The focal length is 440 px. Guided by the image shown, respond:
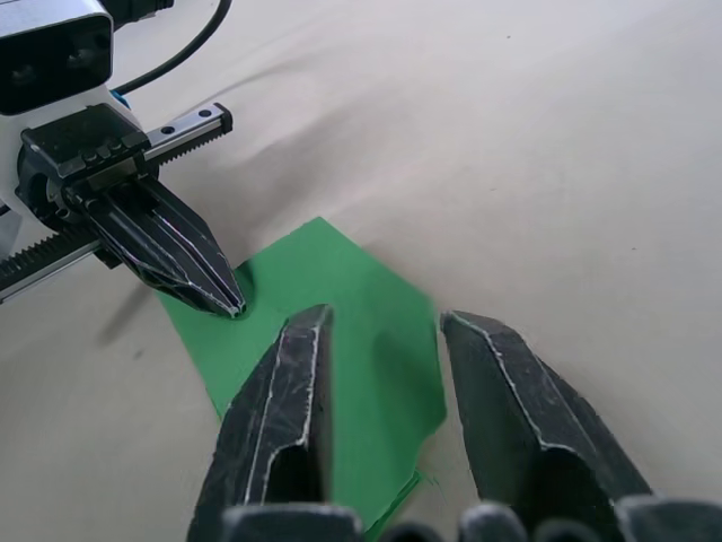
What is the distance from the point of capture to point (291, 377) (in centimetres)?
6.8

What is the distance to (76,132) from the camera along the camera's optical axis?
15.6 cm

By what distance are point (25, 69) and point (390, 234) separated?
125 millimetres

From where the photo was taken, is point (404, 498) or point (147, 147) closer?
point (404, 498)

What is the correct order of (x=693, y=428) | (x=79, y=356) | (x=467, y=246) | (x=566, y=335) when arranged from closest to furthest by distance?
(x=693, y=428)
(x=566, y=335)
(x=467, y=246)
(x=79, y=356)

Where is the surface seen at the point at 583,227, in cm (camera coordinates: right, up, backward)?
(6.5, 1.2, -12.9)

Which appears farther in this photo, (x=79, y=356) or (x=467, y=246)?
(x=79, y=356)

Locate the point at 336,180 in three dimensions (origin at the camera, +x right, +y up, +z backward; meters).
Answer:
(-0.011, 0.037, -0.189)

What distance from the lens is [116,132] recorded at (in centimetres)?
16.0

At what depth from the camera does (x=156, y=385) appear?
0.160 metres

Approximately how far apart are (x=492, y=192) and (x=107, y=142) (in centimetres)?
13.7

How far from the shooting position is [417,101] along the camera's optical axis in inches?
7.79

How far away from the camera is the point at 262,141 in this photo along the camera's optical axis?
233 mm

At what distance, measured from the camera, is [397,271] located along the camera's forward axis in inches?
5.73

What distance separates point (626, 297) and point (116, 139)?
172mm

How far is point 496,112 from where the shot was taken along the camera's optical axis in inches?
6.79

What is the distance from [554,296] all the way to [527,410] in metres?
0.065

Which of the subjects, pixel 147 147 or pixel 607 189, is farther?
pixel 147 147

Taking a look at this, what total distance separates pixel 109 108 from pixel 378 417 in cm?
14.8

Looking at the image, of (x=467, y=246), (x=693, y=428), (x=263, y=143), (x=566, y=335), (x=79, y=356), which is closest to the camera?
(x=693, y=428)

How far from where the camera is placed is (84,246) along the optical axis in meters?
0.169

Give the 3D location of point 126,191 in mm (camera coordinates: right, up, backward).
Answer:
(-89, 29, -167)

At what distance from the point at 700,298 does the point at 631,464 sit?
0.223 feet
